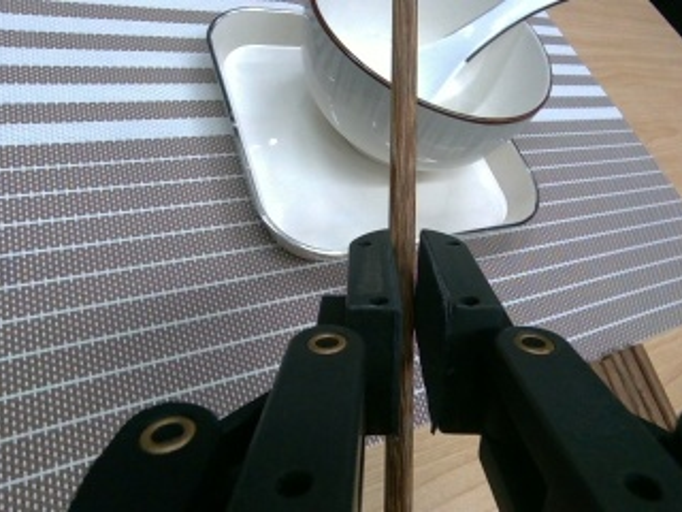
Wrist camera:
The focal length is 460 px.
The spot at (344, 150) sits 23.3 centimetres from the camera.
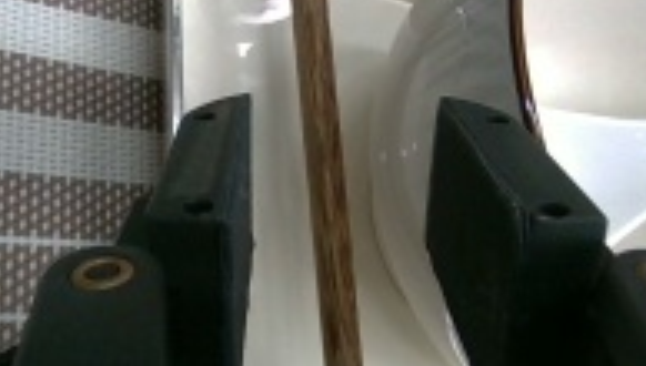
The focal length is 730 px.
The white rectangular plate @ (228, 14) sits 15.7 centimetres from the camera.
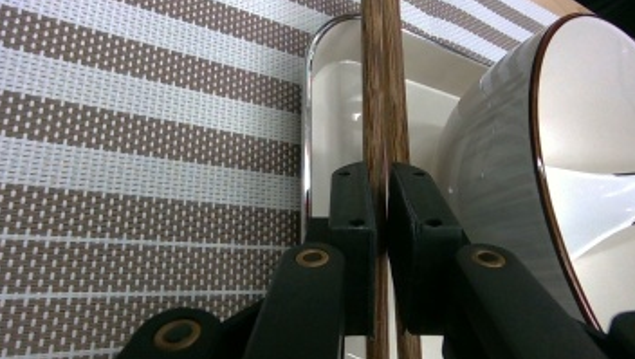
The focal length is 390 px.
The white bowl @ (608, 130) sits 14.3 centimetres from the camera.
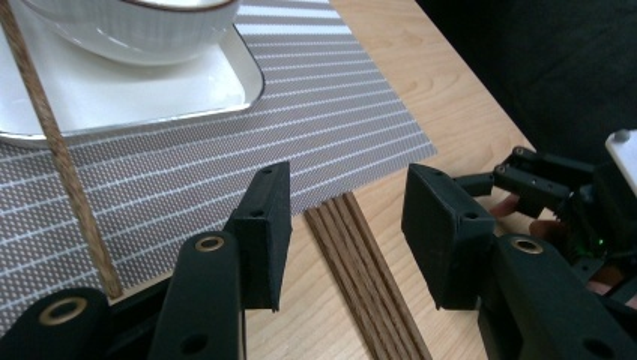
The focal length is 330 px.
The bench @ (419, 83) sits 34.8 centimetres from the camera.
